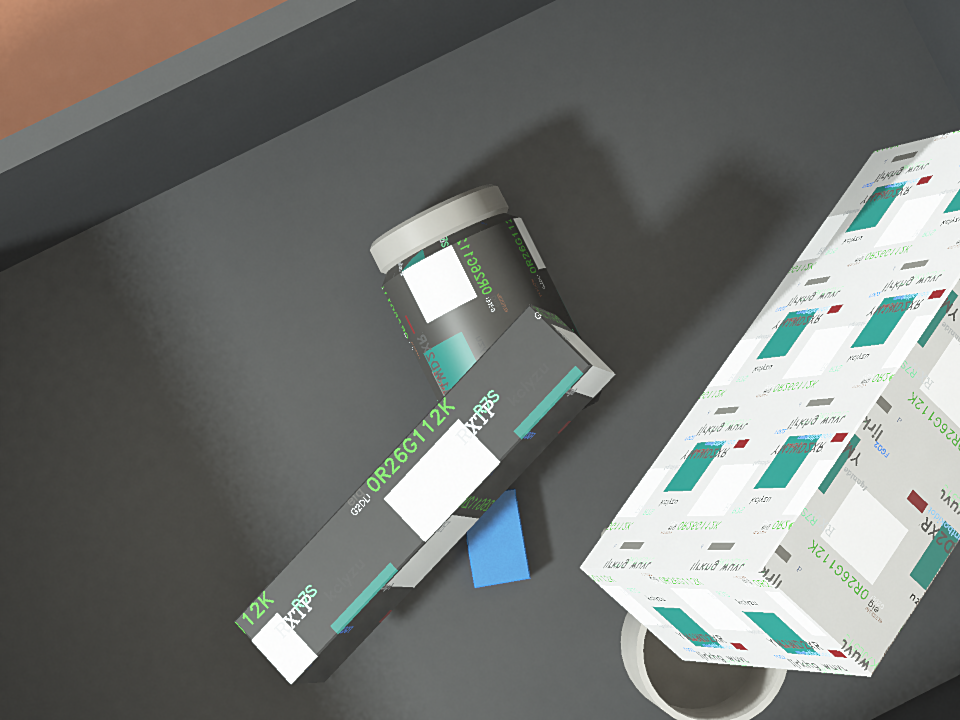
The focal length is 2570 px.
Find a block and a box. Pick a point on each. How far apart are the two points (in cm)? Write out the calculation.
Block: pixel (498, 544), depth ≈ 120.7 cm
Box: pixel (424, 496), depth ≈ 112.1 cm
Offset across the image ≈ 4.3 cm
Depth offset = 120.7 - 112.1 = 8.6 cm
Distance = √(offset across the image² + depth offset²) = √(4.3² + 8.6²) = 9.6 cm
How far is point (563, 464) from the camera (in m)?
1.23
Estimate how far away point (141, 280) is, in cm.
122.6
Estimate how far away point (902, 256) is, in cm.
102.7
